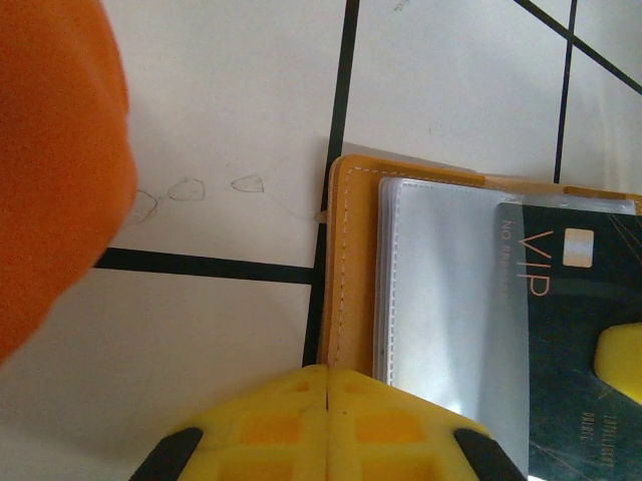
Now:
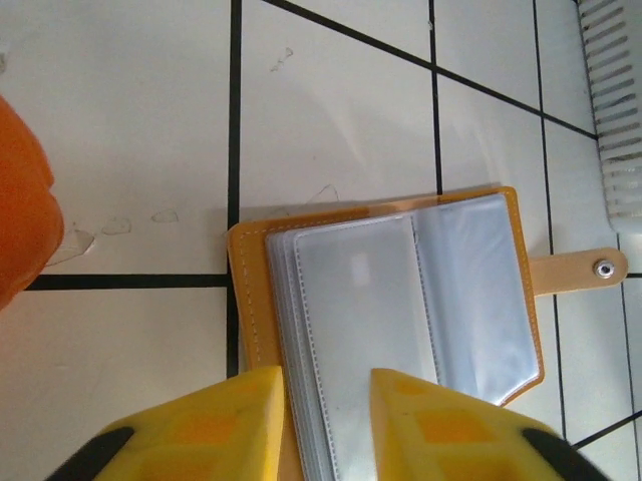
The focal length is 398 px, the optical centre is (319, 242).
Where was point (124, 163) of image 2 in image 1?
[205, 105]
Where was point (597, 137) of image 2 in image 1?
out of view
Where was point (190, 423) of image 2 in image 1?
on the gripper
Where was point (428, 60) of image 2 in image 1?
[566, 27]
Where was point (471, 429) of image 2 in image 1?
on the gripper
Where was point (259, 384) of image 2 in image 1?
on the gripper
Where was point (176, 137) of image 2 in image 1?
[272, 80]
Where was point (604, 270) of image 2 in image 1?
out of view
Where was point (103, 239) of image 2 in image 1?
[168, 206]
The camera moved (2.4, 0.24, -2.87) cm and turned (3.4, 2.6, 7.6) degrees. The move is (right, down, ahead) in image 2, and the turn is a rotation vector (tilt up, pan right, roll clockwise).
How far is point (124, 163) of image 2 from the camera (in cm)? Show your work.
Match in image 1: (205, 105)
Lens distortion: small
With the camera's turn undone = (205, 105) rotated by (-3.4, -2.6, -7.6) degrees = (172, 146)
Parallax in x = 172 - 124 = 48 px
Pixels from centre = 172 - 319 = -147 px
Depth = (focal length * move right - pixels from centre * move ahead) / parallax = (398 * 2.4 - (-147) * (-2.87)) / 48 = (955.2 - 421.89) / 48 = 533.31 / 48 = 11.1 cm
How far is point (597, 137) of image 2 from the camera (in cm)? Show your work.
Match in image 1: out of view, so can't triangulate
Estimated depth: about 28.5 cm
